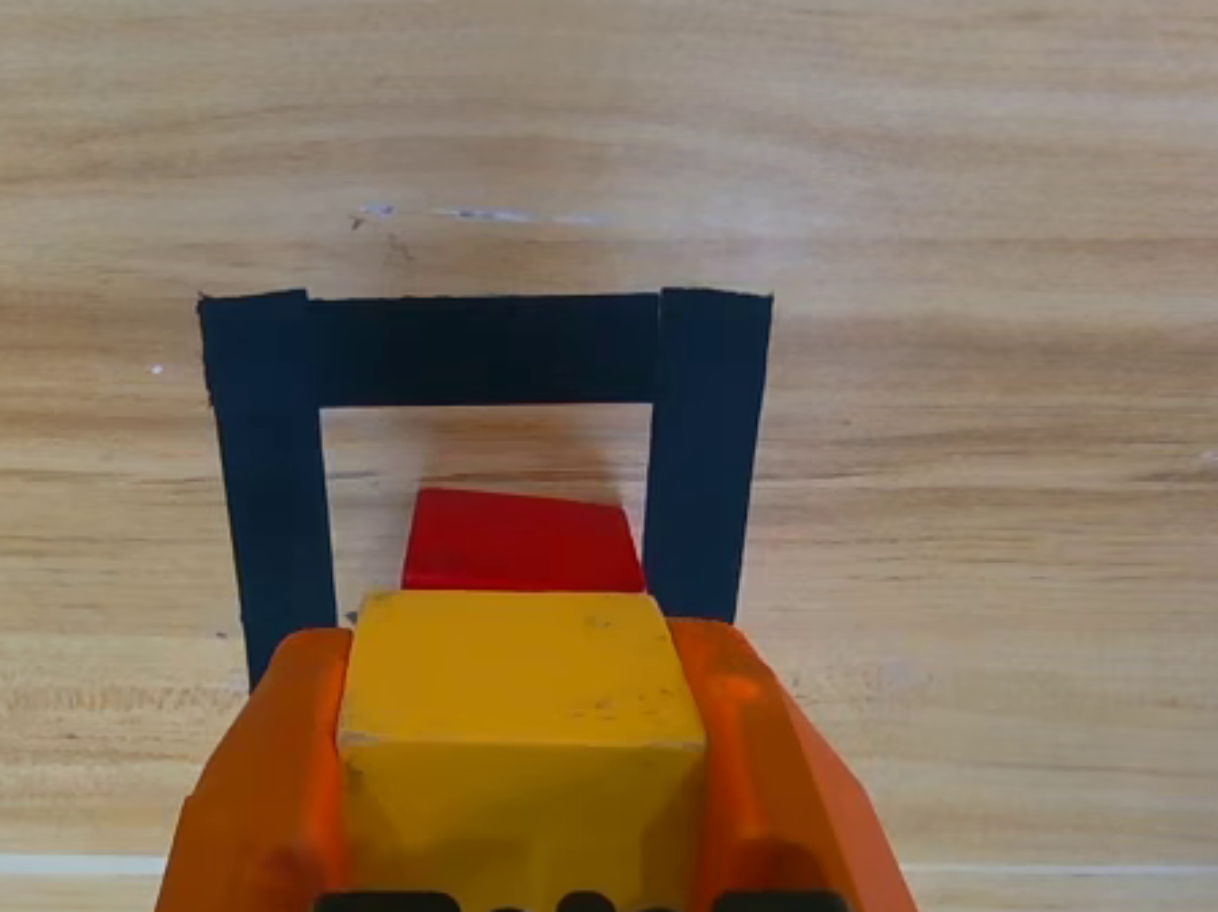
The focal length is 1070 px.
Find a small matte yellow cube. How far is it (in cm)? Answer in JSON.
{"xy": [523, 740], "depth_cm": 11.5}
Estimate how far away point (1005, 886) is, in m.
0.248
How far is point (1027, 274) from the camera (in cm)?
18.4
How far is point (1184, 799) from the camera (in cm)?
23.5
